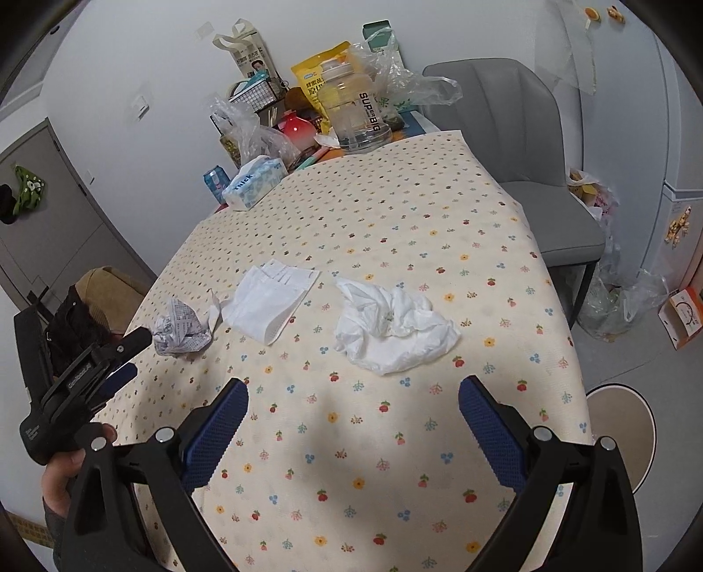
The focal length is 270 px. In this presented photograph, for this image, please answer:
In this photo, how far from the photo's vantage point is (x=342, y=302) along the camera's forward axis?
0.800 ft

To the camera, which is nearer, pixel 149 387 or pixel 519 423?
pixel 519 423

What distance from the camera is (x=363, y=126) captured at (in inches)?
18.48

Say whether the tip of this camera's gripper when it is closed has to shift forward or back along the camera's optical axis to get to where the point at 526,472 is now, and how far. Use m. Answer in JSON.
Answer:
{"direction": "back", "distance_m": 0.075}

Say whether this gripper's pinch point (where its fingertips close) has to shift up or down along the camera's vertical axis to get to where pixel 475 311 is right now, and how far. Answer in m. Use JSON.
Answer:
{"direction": "up", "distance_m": 0.029}

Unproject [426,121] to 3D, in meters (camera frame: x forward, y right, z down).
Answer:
(0.589, 0.203, -0.486)

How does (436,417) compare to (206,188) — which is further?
(206,188)

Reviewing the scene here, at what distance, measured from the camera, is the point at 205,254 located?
0.48 metres

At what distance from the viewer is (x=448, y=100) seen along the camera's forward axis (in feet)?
1.52

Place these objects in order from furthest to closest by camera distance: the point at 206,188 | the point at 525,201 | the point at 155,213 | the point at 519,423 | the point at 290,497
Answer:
1. the point at 155,213
2. the point at 206,188
3. the point at 525,201
4. the point at 290,497
5. the point at 519,423

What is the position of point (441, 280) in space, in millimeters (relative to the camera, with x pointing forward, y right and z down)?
(217, 75, -18)

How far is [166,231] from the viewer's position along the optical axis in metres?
1.30

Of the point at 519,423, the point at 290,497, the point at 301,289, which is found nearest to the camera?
the point at 519,423

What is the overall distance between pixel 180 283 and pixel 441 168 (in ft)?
1.65

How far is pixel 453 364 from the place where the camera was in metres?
0.17

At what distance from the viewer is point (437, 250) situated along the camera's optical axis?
243 mm

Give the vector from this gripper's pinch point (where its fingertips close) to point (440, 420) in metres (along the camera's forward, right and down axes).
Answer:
(0.018, 0.053, 0.035)

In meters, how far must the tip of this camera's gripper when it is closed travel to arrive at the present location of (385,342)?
0.05

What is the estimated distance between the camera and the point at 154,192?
3.580 ft

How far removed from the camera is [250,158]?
612 mm

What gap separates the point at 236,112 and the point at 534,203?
0.93 metres

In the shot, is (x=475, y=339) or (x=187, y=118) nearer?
(x=475, y=339)

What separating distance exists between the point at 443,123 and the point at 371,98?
0.38m

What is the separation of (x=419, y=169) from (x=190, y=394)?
43.0 cm

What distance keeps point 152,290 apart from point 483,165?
1044 mm

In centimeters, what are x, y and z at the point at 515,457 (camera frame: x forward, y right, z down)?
(6.0, 5.0, 4.7)

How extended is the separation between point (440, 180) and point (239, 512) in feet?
1.40
